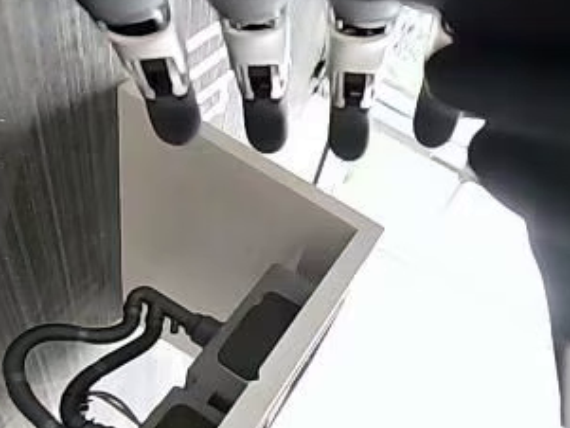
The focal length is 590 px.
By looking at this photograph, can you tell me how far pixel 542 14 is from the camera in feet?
0.17

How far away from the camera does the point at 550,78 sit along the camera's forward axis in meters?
0.06

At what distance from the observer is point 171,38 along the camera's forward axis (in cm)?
12.2

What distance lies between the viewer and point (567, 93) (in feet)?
0.18

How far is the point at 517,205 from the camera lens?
6.6 centimetres

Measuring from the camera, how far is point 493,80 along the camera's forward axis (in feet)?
0.19
